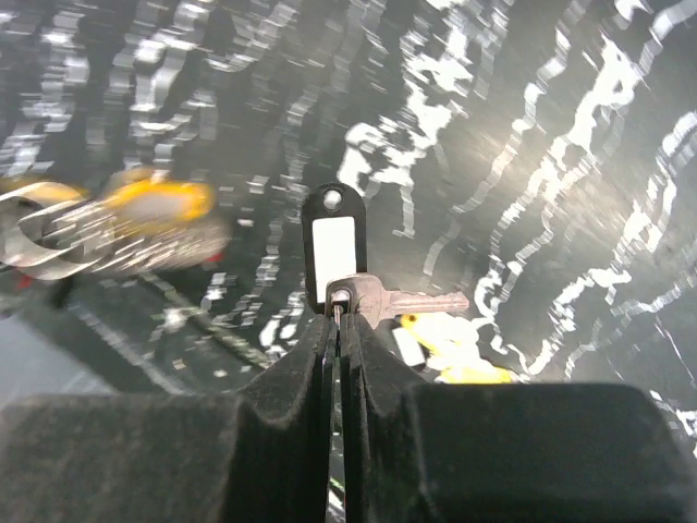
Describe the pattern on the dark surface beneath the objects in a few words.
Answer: White, marble-like veins
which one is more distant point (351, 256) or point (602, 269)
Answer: point (602, 269)
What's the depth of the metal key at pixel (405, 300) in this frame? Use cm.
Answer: roughly 15.8 cm
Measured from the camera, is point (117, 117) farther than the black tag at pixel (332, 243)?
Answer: yes
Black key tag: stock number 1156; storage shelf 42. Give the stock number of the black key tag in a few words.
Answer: Stock number 1156
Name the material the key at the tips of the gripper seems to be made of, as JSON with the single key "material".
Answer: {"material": "metal"}
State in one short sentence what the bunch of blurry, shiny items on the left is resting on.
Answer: The bunch is resting on the dark, white-veined surface.
